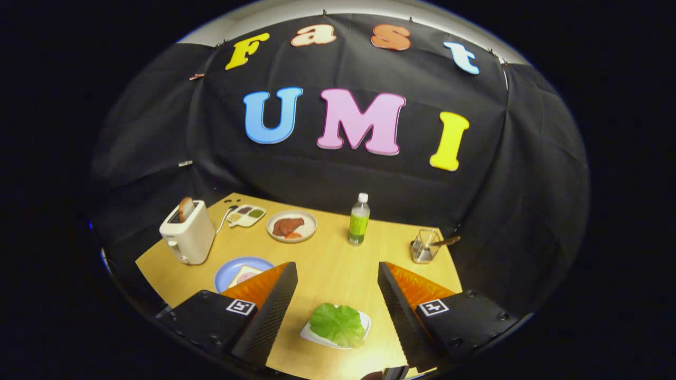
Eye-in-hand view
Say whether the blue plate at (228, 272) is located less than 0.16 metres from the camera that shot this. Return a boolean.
False
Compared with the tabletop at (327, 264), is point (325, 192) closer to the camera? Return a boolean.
False
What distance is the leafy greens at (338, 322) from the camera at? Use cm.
28.2 centimetres.
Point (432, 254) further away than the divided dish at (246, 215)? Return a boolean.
False
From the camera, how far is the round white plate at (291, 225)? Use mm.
641 millimetres.
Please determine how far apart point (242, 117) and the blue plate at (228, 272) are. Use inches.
31.3 inches.
